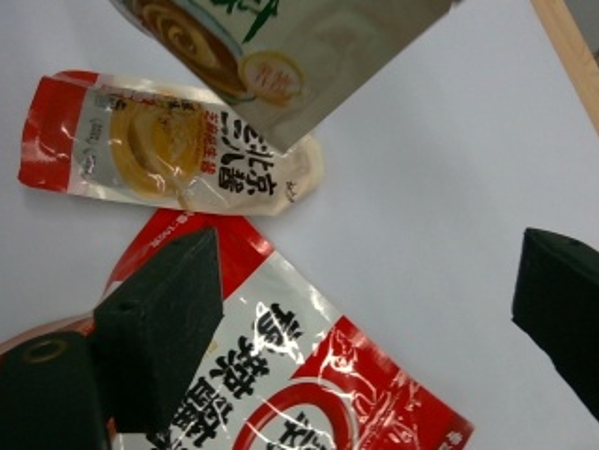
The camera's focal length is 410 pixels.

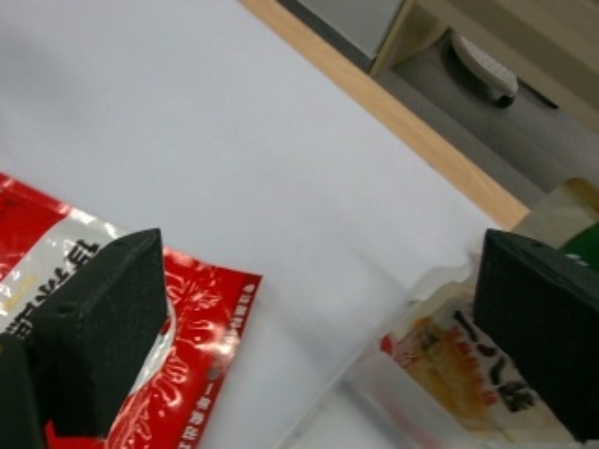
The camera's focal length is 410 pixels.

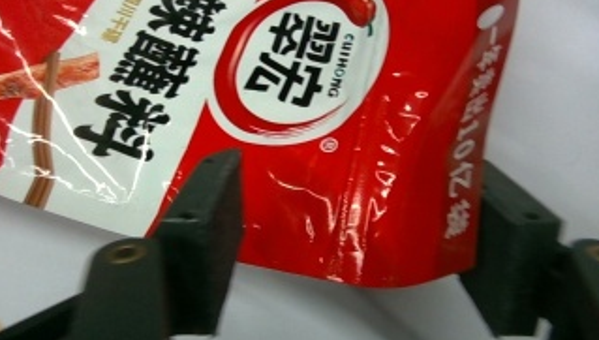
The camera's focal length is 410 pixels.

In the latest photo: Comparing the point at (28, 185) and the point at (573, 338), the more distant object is the point at (28, 185).
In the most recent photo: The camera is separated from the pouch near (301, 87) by 14.1 cm.
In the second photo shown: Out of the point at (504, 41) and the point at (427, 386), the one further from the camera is the point at (504, 41).
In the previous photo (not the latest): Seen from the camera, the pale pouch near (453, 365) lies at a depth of 24.7 cm.
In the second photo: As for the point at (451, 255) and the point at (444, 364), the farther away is the point at (451, 255).
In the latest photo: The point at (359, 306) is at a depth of 12.0 cm.
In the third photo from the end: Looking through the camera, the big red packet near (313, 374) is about 23.5 cm away.
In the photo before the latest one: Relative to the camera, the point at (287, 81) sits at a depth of 48.1 cm.
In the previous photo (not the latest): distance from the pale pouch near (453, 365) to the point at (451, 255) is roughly 17.9 cm
